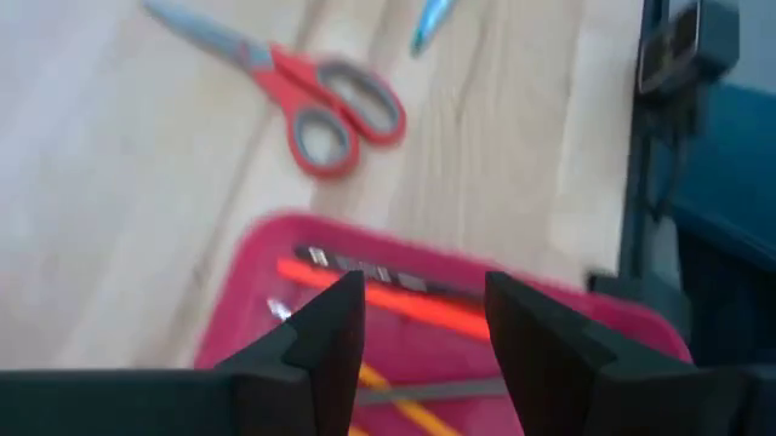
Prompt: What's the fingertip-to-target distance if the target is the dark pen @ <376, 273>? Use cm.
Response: Roughly 10 centimetres

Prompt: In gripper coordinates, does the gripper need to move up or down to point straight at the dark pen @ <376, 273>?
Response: Down

